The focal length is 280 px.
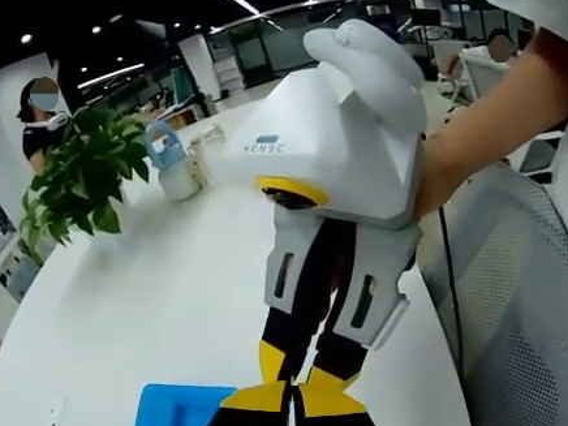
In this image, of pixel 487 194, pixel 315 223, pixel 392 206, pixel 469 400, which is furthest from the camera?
pixel 487 194

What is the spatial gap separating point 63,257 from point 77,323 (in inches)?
17.22

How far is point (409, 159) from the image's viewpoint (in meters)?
0.11

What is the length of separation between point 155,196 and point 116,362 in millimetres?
553

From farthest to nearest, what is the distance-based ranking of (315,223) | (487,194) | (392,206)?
(487,194) > (315,223) > (392,206)

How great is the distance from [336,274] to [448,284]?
21.0 cm

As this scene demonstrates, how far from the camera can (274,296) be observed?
6.28 inches

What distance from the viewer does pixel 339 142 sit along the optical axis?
9.6cm

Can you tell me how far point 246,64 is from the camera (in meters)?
4.94

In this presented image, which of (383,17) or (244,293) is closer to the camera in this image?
(244,293)

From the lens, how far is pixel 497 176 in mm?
233

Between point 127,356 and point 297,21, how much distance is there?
5833 millimetres

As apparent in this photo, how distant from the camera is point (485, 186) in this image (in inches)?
9.82

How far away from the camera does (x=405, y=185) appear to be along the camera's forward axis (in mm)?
107

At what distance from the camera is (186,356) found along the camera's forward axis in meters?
0.31

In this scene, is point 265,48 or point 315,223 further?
point 265,48

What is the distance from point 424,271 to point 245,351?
24.7 cm

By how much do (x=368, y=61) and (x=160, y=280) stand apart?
47.8 cm

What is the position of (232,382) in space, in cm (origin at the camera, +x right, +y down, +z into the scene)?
(-6.1, 19.2, 26.8)

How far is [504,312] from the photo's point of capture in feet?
0.64

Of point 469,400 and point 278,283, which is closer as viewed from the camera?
point 278,283

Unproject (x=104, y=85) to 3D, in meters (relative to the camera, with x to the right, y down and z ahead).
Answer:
(-3.180, -2.386, 3.768)

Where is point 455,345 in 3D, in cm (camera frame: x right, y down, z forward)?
(18.4, 13.7, 22.6)
